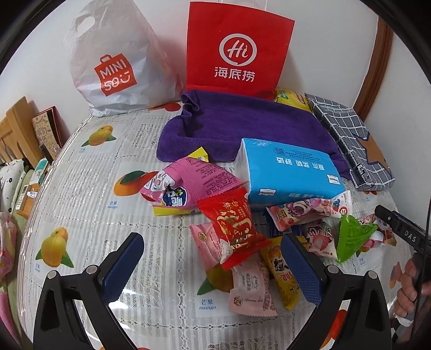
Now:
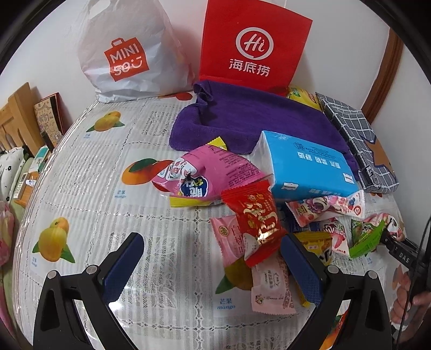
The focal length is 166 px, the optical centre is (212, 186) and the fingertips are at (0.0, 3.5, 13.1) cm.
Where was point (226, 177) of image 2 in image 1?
[204, 186]
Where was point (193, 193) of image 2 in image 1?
[174, 202]
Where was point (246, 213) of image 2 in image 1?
[219, 220]
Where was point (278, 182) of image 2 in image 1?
[254, 189]
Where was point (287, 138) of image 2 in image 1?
[266, 144]
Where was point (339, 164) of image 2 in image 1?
[323, 166]
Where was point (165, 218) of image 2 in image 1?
[152, 226]
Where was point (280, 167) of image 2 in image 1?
[256, 174]
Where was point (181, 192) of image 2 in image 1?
[163, 202]
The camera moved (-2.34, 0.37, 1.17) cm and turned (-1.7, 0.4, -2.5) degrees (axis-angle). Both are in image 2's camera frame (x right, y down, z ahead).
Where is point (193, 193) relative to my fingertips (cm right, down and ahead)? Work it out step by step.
Match in image 1: (174, 202)
Lens distortion: small
Corrected for the turn = (174, 202) rotated by (1.7, -0.4, 2.5) degrees = (172, 195)
Shift in x = 172 - 193 = -21 px
Pixels from centre = 172 - 212 = -40 px
Depth = (focal length * move right - pixels from centre * move ahead) / shift = (166 * (-2.34) - (-40) * 1.17) / (-21) = (-388.44 - (-46.8)) / (-21) = -341.64 / (-21) = 16.3 cm
Right of the camera = (x - centre x) * depth / focal length = (193 - 212) * 16.3 / 166 = -1.9 cm
Down from the camera = (y - centre y) * depth / focal length = (193 - 186) * 16.3 / 166 = 0.7 cm
From the fingertips = (right, down, depth) - fingertips = (-1.9, 0.7, 16.3) - (0.0, 3.5, 13.1) = (-1.9, -2.8, 3.2) cm
If I closed now, would that point be between the fingertips? no
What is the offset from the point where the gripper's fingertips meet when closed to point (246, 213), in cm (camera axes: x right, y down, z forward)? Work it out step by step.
Match in image 1: (219, 220)
Lens distortion: small
Corrected for the turn = (219, 220) rotated by (1.7, -0.4, 2.5) degrees = (216, 215)
Shift in x = 216 - 246 = -30 px
Pixels from centre = 216 - 212 = 4 px
Depth = (focal length * move right - pixels from centre * move ahead) / shift = (166 * (-2.34) - 4 * 1.17) / (-30) = (-388.44 - 4.68) / (-30) = -393.12 / (-30) = 13.1 cm
Right of the camera = (x - centre x) * depth / focal length = (246 - 212) * 13.1 / 166 = 2.7 cm
Down from the camera = (y - centre y) * depth / focal length = (213 - 186) * 13.1 / 166 = 2.1 cm
From the fingertips = (right, down, depth) - fingertips = (2.7, 2.1, 13.1) - (0.0, 3.5, 13.1) = (2.7, -1.4, 0.0) cm
If I closed now, would that point be between the fingertips? maybe
